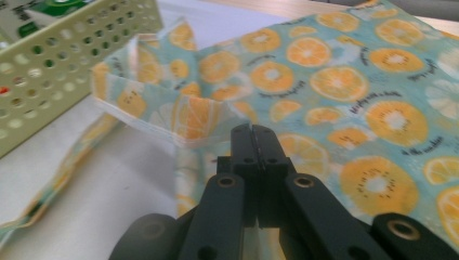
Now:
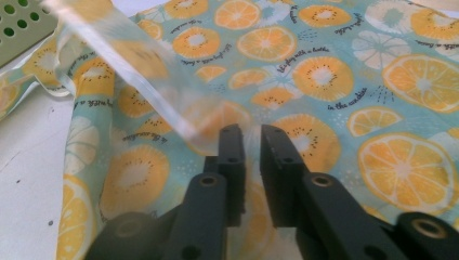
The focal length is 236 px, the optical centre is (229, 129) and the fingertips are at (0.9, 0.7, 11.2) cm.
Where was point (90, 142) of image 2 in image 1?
[195, 166]
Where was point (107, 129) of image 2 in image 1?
[202, 153]
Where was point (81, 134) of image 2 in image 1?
[186, 161]
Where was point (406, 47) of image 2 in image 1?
out of view
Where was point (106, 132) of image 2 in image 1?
[201, 156]
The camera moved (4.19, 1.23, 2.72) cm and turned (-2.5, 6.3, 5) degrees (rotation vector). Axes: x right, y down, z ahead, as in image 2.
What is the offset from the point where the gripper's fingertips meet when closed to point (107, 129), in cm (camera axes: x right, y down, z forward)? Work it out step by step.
Same point in image 1: (202, 153)
Lens distortion: small
Without the rotation = (202, 153) rotated by (2.5, -6.3, -5) degrees = (177, 146)
Disparity in x = 177 - 107 = 70 px
Pixels from centre = 177 - 229 = -52 px
Depth = (focal length * move right - pixels from centre * move ahead) / disparity = (236 * 4.19 - (-52) * 2.72) / 70 = (988.84 - (-141.44)) / 70 = 1130.28 / 70 = 16.1 cm
Right of the camera = (x - centre x) * depth / focal length = (107 - 229) * 16.1 / 236 = -8.3 cm
Down from the camera = (y - centre y) * depth / focal length = (129 - 129) * 16.1 / 236 = 0.0 cm
From the fingertips = (right, down, depth) - fingertips = (-8.3, 0.0, 16.1) - (0.9, 0.7, 11.2) = (-9.2, -0.7, 4.9) cm
Between the fingers? no
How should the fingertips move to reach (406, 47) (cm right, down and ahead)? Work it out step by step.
Same point in image 1: out of view, so can't triangulate
Depth ≈ 18.4 cm
Right of the camera ≈ 14.0 cm
Down from the camera ≈ -6.5 cm
From the fingertips = (right, down, depth) - fingertips = (14.0, -6.5, 18.4) - (0.9, 0.7, 11.2) = (13.1, -7.2, 7.2) cm
Between the fingers? no
